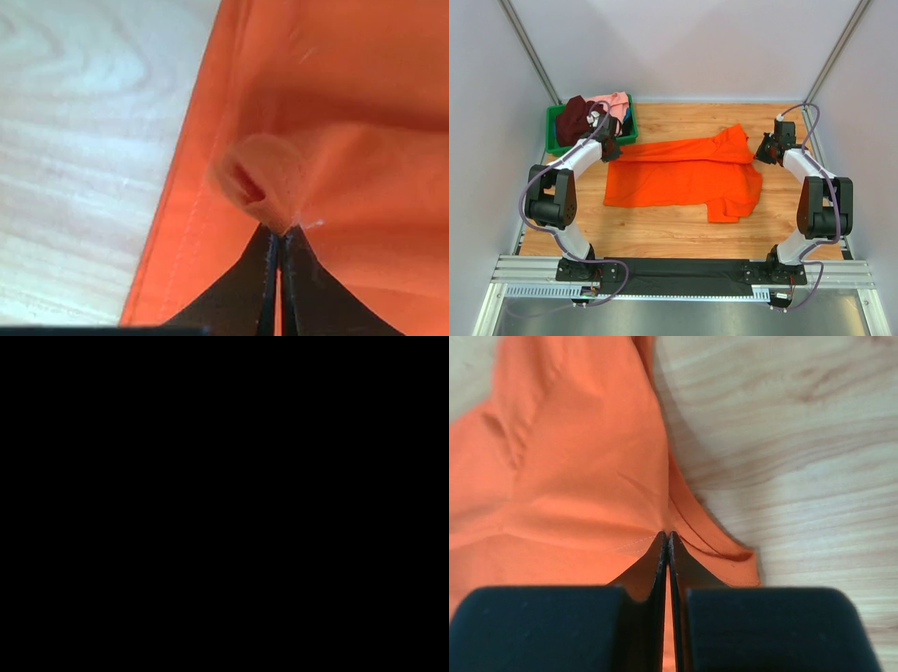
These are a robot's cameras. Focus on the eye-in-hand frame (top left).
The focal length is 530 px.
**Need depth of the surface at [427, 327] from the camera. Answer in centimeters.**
About 21.6 cm

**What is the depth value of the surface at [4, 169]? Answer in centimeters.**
About 20.8 cm

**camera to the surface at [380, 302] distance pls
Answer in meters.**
About 0.211 m

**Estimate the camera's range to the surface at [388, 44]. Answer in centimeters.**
About 18.9 cm

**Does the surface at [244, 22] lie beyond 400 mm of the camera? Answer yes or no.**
No

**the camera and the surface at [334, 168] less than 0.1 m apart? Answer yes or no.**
No

